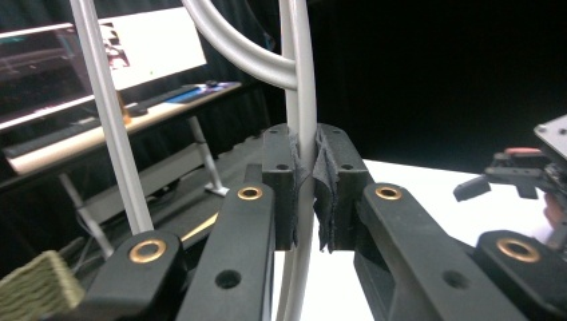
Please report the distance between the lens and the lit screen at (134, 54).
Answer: 1.58 meters
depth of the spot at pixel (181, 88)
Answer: 1.76 meters
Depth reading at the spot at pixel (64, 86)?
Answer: 1.43 meters
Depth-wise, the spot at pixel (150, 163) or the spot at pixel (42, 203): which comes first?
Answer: the spot at pixel (42, 203)
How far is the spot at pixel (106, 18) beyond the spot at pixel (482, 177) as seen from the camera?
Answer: 1.13 meters
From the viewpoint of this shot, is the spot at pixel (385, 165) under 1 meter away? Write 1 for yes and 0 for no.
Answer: 1
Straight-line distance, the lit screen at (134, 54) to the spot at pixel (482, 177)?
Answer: 1.73 meters
